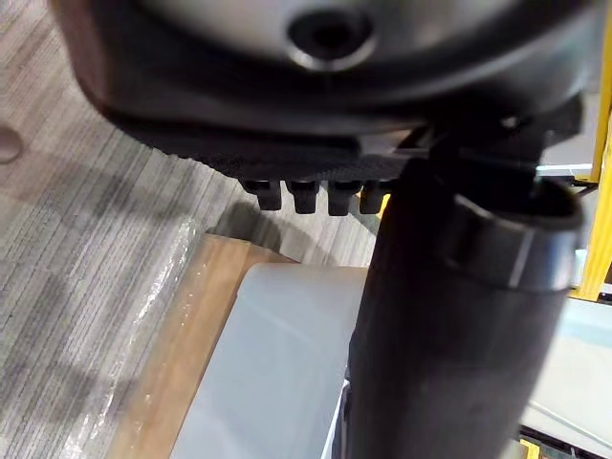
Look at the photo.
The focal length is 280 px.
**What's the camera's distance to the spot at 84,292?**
Approx. 543 millimetres.

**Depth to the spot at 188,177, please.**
Approx. 659 millimetres.

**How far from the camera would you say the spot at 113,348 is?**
Approx. 588 millimetres.

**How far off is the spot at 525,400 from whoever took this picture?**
Approx. 54 millimetres.

